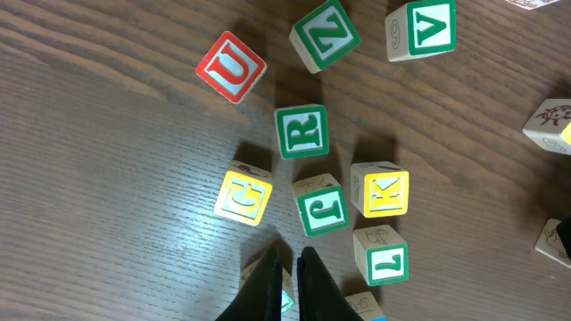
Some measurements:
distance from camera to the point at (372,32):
8 inches.
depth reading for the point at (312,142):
7 inches.
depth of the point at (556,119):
8 inches.
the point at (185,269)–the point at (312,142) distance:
6 inches.
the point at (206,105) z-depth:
8 inches.
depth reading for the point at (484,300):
10 inches.
